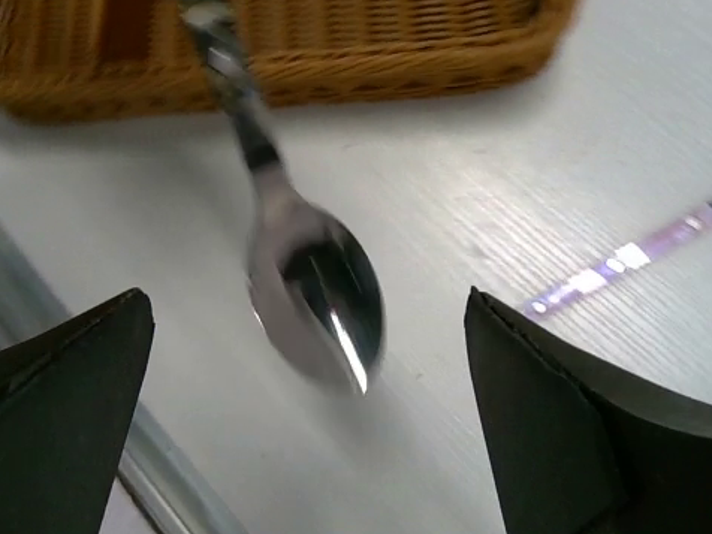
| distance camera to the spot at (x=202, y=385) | 35 centimeters |
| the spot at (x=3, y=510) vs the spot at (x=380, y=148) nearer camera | the spot at (x=3, y=510) |
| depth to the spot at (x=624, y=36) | 34 centimeters |
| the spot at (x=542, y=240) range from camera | 33 centimeters |
